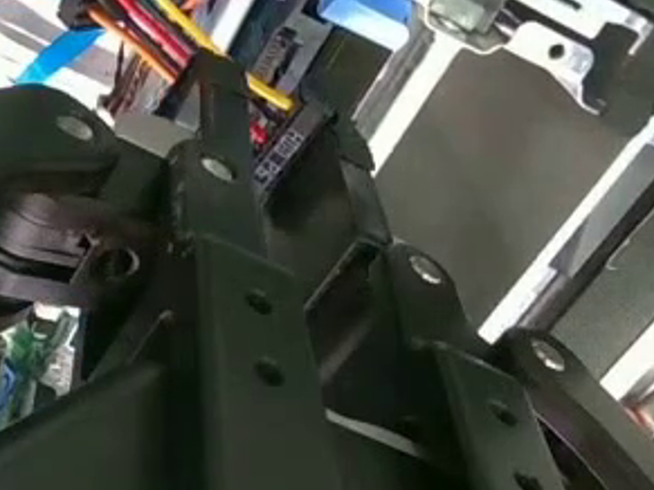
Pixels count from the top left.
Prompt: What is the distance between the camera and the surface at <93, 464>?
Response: About 72 millimetres from the camera.

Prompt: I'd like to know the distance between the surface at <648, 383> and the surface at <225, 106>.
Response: Roughly 370 millimetres in a straight line.

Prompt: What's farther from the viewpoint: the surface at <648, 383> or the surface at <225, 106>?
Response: The surface at <648, 383>, it's more distant.

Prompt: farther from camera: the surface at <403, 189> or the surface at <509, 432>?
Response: It would be the surface at <403, 189>.

